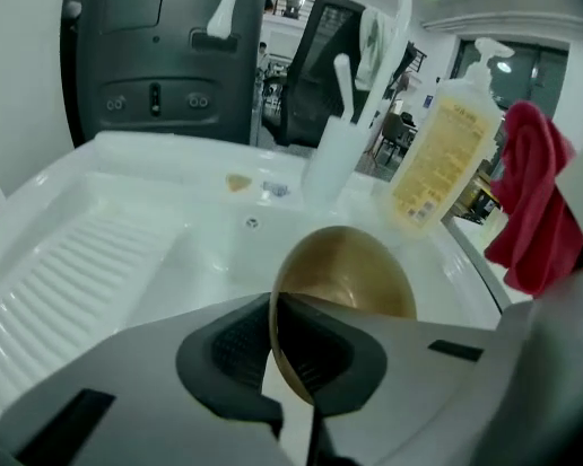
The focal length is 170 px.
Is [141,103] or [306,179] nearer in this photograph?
[306,179]

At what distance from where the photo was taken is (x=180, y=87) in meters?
0.290

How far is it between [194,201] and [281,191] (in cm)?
12.1

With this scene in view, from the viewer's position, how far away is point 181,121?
0.355 metres

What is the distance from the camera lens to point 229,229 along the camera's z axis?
22.0 cm

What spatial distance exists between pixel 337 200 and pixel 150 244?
25.9 cm

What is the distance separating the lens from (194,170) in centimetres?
22.4

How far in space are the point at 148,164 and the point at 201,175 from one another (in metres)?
0.100

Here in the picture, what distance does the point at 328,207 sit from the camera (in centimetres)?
24.0

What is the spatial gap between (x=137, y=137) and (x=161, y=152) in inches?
3.03

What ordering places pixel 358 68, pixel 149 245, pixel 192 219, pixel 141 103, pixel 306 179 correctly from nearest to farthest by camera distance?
pixel 149 245, pixel 192 219, pixel 306 179, pixel 141 103, pixel 358 68

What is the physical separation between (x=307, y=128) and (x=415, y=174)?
0.606 m

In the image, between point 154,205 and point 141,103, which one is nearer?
point 154,205

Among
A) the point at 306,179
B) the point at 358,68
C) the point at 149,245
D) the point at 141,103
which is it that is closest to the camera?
the point at 149,245

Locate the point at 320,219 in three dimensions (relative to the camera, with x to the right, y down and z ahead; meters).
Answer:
(0.039, -0.018, 0.232)

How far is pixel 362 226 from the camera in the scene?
0.800 feet

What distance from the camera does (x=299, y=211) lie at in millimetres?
225

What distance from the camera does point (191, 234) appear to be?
0.198 metres

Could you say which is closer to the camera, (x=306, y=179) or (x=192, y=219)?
(x=192, y=219)

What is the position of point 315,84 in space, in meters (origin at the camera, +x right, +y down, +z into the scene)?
(0.117, -0.615, 0.560)

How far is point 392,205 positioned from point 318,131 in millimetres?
611

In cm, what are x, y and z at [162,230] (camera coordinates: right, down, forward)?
(-15.7, 0.1, 17.6)

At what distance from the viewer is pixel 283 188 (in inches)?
9.57
